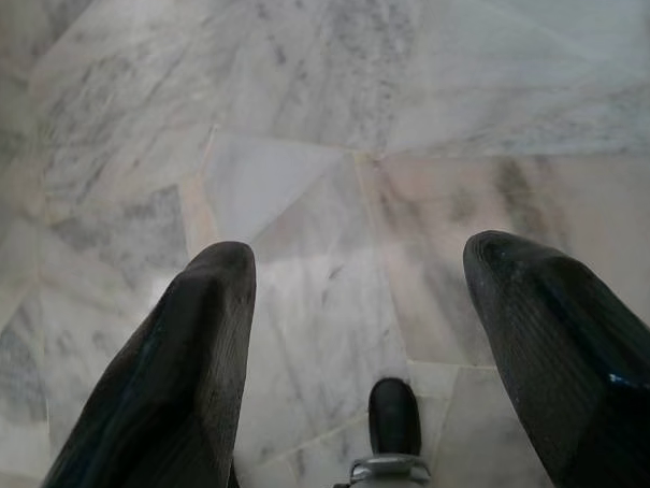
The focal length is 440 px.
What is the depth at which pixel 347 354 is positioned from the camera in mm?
672

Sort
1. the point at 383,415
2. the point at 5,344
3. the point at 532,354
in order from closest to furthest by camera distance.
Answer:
the point at 532,354, the point at 383,415, the point at 5,344

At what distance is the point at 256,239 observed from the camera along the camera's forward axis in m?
0.730

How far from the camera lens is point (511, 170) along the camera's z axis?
2.165 feet

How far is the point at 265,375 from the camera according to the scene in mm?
692

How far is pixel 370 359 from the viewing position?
0.664m

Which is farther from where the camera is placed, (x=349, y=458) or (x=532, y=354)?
(x=349, y=458)

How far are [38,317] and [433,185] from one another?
76.5 centimetres

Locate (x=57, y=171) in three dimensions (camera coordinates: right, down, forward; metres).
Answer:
(-0.536, -0.145, 0.853)

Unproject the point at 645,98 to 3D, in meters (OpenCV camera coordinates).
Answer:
(0.477, -0.217, 0.643)

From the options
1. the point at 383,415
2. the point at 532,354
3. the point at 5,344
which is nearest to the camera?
the point at 532,354

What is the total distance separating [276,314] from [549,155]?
19.31 inches

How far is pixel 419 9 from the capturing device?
73.5 centimetres

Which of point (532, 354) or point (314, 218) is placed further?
point (314, 218)

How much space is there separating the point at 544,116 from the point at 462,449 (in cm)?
51.4

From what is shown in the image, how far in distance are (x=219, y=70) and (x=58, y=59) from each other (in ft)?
1.228

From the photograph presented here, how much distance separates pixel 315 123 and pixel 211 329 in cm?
71.5

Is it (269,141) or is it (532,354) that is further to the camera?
(269,141)

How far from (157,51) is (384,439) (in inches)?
32.17

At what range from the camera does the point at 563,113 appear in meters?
0.661

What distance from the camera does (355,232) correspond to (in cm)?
69.6

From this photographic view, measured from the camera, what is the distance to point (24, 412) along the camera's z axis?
0.787 meters

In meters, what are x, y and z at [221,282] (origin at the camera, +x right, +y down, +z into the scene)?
(-0.017, 0.006, 0.071)
